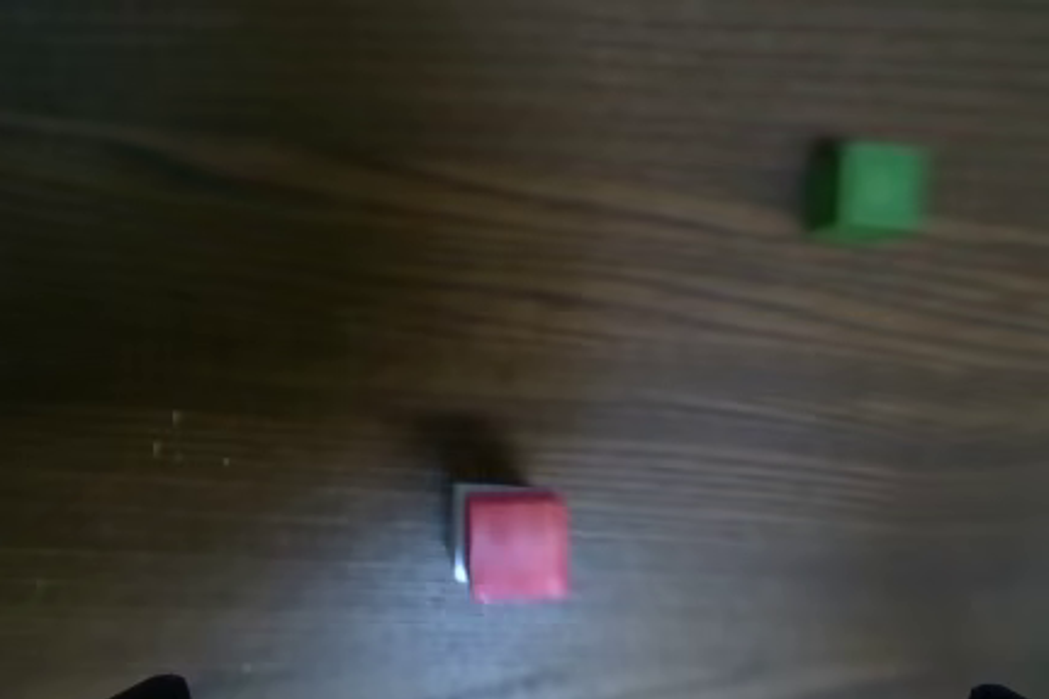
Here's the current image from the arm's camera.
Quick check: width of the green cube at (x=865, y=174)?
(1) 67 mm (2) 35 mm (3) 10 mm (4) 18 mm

2

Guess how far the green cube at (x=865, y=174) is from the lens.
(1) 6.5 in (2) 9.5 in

2

